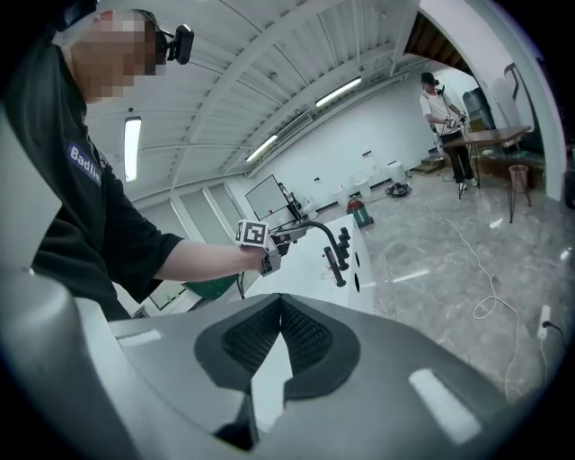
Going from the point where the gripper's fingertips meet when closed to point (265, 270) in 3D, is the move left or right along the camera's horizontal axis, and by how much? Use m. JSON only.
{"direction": "left", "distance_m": 0.049}

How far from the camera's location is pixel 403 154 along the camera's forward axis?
9.726ft

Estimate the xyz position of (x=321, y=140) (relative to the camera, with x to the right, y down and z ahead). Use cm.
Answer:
(117.5, -278.9, 388.4)

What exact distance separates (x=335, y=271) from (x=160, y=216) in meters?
3.945

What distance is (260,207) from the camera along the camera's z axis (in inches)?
160.57

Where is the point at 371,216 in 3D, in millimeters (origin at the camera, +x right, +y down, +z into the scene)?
(1631, -203, 2301)

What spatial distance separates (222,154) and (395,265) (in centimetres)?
433.5

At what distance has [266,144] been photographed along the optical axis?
3.377m

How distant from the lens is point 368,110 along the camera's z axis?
9.472ft

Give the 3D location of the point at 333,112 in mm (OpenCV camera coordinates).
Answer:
(1416, -3303, 3120)

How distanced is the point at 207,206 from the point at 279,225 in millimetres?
2568

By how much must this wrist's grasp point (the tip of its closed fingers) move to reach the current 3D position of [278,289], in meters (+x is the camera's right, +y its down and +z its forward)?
(-0.045, 0.507, 1.036)

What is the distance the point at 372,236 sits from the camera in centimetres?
173.6

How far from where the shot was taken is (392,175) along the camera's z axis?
3.055m

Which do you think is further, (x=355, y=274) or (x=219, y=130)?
(x=219, y=130)

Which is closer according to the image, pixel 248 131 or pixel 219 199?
pixel 248 131

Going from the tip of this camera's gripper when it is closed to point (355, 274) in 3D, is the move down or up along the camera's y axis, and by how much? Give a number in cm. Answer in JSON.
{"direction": "down", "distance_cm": 20.7}

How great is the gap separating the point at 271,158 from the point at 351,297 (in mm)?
4896

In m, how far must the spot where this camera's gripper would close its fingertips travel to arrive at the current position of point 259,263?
0.270

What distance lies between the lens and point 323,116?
3226mm

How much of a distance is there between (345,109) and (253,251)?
491.4 centimetres

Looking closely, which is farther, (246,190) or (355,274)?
(246,190)

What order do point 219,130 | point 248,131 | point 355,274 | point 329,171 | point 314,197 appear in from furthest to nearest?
1. point 314,197
2. point 329,171
3. point 248,131
4. point 219,130
5. point 355,274

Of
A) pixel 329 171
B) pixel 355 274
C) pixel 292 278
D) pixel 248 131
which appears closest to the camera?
pixel 355 274

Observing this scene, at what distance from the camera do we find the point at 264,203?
3.938 m

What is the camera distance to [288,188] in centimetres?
503.8

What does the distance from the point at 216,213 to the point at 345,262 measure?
411.3 centimetres
